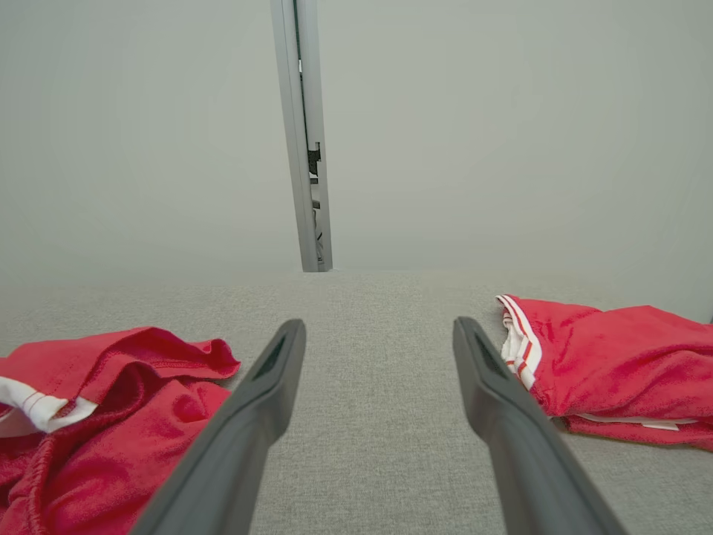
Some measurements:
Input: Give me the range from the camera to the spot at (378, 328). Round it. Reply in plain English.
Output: 35 centimetres from the camera.
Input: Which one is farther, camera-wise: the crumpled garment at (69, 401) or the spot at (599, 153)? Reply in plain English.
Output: It would be the spot at (599, 153).
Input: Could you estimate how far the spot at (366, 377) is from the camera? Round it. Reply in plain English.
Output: I'd estimate 29 centimetres.
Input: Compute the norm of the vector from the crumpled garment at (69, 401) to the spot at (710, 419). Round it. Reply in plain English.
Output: It comes to 39 centimetres.
